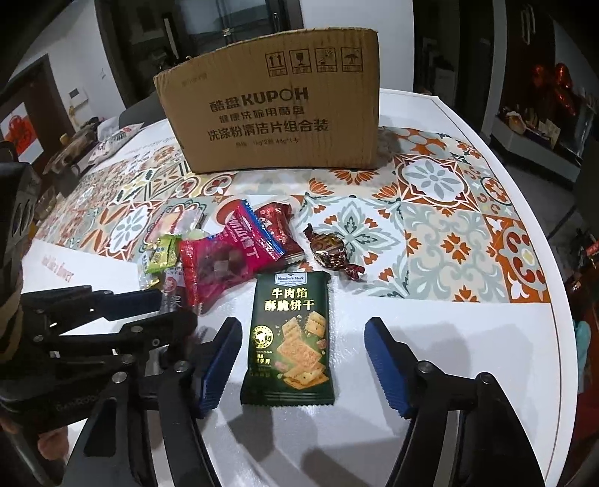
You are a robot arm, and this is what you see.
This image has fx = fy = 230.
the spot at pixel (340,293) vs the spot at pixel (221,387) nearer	The spot at pixel (221,387).
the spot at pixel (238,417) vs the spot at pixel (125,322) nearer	The spot at pixel (238,417).
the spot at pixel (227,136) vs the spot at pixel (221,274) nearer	The spot at pixel (221,274).
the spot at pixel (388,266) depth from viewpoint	15.9 cm.
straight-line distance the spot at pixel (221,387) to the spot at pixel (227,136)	23.6 cm.
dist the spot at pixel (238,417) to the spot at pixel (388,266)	14.3 cm.
